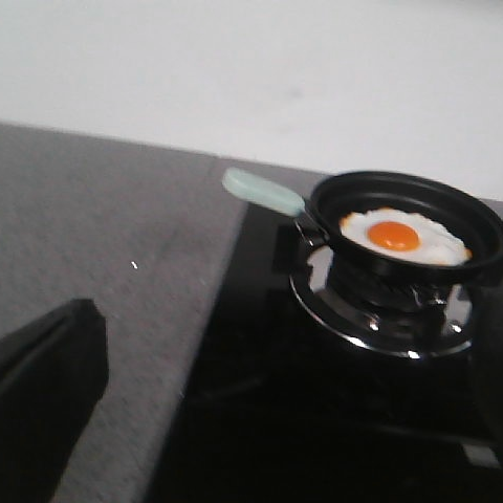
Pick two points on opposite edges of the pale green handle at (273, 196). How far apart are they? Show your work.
Physical size ≈ 6.5 cm
Endpoints: (222, 176), (304, 209)
Apparent size = √((304 - 222)² + (209 - 176)²) = 88 px
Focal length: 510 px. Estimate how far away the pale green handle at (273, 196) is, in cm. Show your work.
Distance = focal length · physical size / apparent size = 510 · 6.5 / 88 = 37.7 cm
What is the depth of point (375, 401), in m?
0.356
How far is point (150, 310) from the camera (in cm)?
40.8
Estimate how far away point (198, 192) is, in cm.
60.1
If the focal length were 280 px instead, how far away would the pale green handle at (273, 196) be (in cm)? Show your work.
Distance = focal length · physical size / apparent size = 280 · 6.5 / 88 = 20.7 cm
